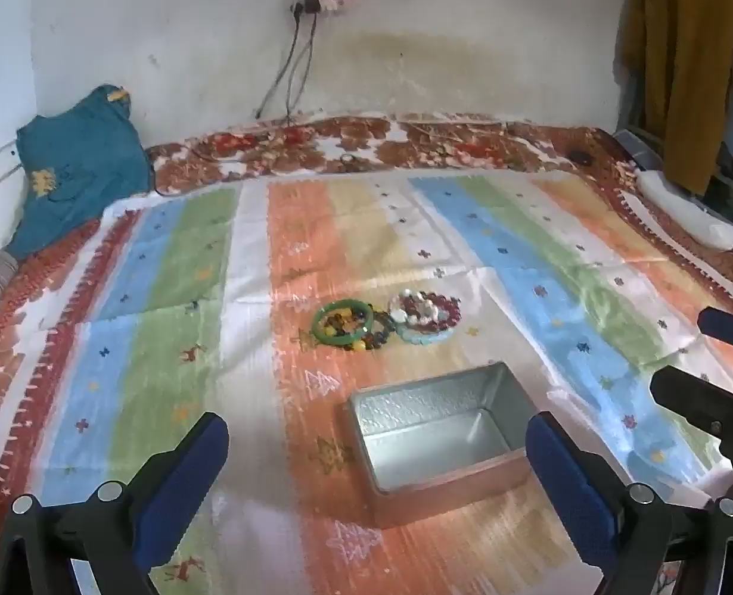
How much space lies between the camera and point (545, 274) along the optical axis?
20.59 inches

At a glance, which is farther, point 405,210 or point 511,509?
point 405,210

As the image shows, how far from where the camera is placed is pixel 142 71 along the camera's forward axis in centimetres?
79.4

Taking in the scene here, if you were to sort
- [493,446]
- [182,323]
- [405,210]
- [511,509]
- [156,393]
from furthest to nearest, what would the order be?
1. [405,210]
2. [182,323]
3. [156,393]
4. [493,446]
5. [511,509]

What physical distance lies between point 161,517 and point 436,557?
231 millimetres

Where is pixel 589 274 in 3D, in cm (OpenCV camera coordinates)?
(37.3, -4.3, 53.3)

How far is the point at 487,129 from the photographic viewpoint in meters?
1.027

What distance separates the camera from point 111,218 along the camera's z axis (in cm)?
67.0

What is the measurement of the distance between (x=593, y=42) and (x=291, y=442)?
151.1cm

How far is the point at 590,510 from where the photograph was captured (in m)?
0.061

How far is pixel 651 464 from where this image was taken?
265 mm

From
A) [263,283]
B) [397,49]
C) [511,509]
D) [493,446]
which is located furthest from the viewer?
[397,49]

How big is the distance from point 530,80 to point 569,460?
1.317 m

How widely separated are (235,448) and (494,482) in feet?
0.721

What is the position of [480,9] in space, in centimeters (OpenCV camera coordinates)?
(34.1, -89.9, 83.4)

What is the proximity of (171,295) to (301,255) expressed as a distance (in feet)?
0.661

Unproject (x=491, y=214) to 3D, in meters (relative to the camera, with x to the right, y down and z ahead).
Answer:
(0.246, -0.167, 0.683)

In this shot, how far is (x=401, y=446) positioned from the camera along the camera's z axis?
301mm

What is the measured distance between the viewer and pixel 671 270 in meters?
0.572

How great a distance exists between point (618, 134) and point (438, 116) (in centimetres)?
74.2

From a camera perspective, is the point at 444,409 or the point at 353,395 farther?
the point at 444,409

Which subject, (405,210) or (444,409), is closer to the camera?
(444,409)

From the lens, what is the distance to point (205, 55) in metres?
0.819
